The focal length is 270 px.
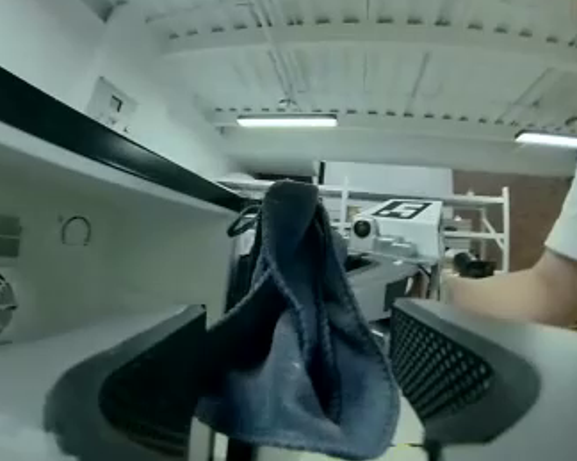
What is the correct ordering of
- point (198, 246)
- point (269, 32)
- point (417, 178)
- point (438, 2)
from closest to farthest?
point (198, 246) < point (438, 2) < point (269, 32) < point (417, 178)

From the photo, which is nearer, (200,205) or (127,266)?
(200,205)

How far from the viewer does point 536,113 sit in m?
2.299

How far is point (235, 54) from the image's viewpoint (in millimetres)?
2181

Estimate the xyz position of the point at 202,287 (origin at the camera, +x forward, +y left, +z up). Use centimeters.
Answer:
(32.8, 10.5, -7.2)

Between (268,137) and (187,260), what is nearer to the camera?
(187,260)

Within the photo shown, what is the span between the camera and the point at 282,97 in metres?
2.973

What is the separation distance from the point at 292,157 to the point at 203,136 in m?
1.287

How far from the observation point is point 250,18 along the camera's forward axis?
1782mm

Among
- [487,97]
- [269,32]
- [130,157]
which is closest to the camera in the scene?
[130,157]

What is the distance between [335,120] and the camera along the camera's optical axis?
2.634 meters

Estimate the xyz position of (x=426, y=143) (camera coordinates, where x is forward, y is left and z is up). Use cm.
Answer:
(322.6, -186.6, 111.5)

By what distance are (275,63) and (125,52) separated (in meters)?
1.403

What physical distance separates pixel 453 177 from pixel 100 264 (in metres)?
4.061

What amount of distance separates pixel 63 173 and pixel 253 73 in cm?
292.8

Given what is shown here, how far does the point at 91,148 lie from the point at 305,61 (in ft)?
8.745

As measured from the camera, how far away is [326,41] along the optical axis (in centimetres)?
177.2

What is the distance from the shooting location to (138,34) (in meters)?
1.862

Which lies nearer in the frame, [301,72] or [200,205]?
[200,205]

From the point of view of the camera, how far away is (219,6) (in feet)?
5.436

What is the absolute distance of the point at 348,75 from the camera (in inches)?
94.17

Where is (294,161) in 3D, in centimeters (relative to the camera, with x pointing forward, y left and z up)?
(385.9, -9.2, 101.6)

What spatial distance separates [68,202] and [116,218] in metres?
0.076
